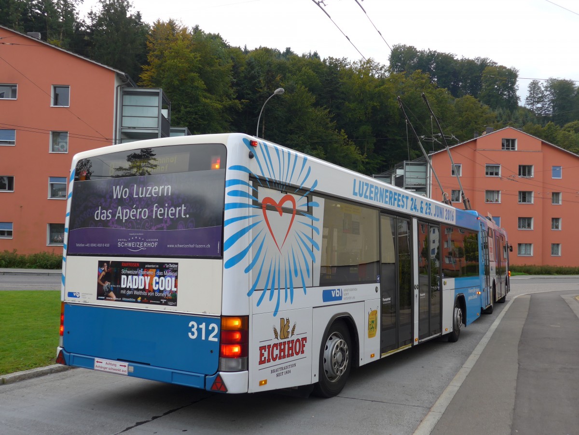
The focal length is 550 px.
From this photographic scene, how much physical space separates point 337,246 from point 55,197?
33.2 m

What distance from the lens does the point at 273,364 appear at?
18.1 ft

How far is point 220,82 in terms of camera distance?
5453 cm

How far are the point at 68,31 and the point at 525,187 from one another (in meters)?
51.5

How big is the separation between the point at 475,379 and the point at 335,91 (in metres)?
62.9

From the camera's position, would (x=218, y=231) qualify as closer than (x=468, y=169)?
Yes

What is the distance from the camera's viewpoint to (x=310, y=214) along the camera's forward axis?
6.31 meters

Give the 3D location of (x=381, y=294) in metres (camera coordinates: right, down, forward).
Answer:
(1.33, 1.10, 7.96)

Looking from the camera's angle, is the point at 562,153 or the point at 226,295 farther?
the point at 562,153

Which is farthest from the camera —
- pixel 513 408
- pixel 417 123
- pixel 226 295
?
pixel 417 123

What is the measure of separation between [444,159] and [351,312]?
53.0 meters

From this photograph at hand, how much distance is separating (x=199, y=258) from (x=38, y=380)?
11.5 feet

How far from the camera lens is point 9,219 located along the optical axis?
3584 centimetres

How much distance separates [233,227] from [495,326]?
461 inches

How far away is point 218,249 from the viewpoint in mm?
5254

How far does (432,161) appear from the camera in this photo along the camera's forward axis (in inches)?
2265

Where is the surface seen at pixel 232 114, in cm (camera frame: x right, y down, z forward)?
(-584, -1056, 5703)

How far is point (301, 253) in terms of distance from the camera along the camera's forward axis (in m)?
6.08

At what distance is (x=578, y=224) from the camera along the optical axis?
190 ft

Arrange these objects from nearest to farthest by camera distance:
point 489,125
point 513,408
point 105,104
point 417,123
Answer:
point 513,408, point 105,104, point 417,123, point 489,125

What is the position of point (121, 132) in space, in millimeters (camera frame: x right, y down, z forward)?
(-10969, -5524, 36125)

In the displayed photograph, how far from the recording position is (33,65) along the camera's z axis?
36344 millimetres

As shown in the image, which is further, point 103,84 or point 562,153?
point 562,153
